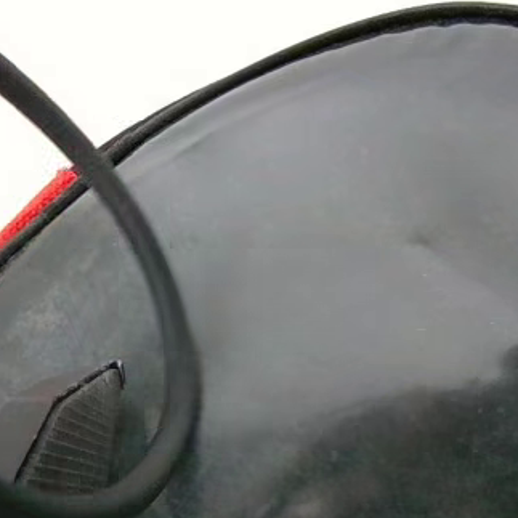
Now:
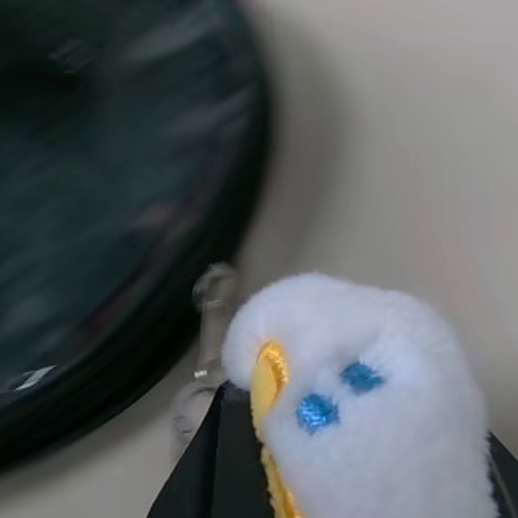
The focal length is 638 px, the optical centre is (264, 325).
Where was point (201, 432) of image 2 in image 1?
on the gripper
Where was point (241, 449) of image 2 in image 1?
on the gripper
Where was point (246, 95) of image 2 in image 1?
out of view
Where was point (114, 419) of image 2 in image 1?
out of view
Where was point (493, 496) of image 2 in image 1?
on the gripper
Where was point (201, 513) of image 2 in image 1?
on the gripper
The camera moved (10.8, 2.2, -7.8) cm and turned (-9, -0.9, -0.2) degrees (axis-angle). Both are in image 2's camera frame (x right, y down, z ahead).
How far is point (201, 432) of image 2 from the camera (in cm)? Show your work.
Same point in image 1: it moves with the camera, so can't triangulate
Depth: about 8.4 cm
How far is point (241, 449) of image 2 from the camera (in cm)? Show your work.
Same point in image 1: it moves with the camera, so can't triangulate
Depth: about 7.7 cm
